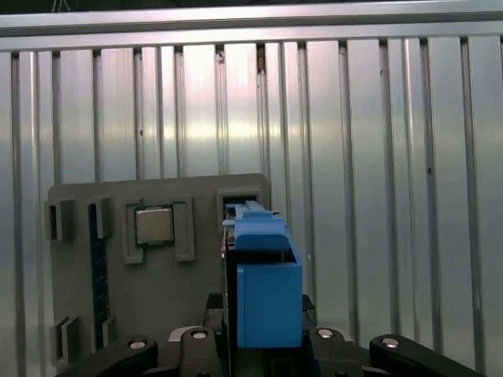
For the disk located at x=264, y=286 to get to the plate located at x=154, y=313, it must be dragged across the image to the left.
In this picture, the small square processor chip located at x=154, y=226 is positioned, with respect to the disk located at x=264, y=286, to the left.
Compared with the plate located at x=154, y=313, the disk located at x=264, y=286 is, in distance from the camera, closer.
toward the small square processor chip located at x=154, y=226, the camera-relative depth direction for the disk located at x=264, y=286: farther
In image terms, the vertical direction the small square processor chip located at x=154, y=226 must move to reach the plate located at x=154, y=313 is down.
